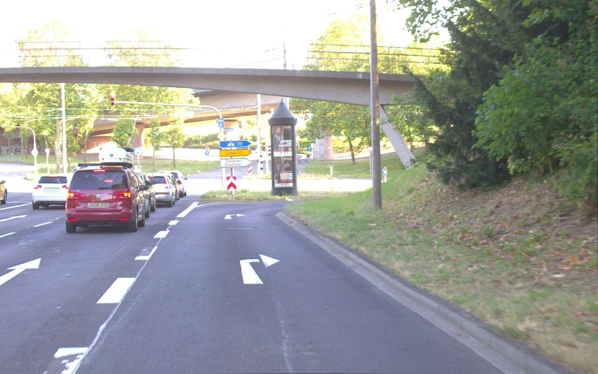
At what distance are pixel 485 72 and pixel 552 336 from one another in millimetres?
15707

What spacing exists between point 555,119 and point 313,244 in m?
5.35

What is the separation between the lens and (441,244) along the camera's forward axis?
17838mm

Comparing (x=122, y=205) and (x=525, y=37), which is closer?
(x=525, y=37)

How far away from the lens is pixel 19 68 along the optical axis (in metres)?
52.7

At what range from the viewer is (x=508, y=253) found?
15.8 m

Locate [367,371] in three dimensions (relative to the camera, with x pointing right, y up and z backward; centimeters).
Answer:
(54, -142, -810)

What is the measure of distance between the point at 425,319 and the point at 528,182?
12.4m

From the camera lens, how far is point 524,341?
8536 millimetres

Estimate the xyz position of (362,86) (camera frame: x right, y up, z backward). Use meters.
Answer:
(3.10, 4.52, -50.38)

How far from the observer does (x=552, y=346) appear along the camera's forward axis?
797cm

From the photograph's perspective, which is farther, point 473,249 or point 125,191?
point 125,191

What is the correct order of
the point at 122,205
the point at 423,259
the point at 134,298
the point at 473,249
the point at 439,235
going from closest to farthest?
the point at 134,298, the point at 423,259, the point at 473,249, the point at 439,235, the point at 122,205

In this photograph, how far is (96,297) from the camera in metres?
12.8

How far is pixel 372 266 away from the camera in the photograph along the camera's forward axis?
16.2m

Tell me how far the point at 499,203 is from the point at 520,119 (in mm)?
3111

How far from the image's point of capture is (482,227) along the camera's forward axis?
18784mm

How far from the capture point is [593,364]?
720cm

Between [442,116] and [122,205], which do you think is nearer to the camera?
[442,116]

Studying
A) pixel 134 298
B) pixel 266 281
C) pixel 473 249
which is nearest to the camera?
pixel 134 298

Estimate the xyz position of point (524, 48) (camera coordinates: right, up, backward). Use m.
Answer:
(4.31, 2.52, -20.19)

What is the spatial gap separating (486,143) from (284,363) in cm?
1473

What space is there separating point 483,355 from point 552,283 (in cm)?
356
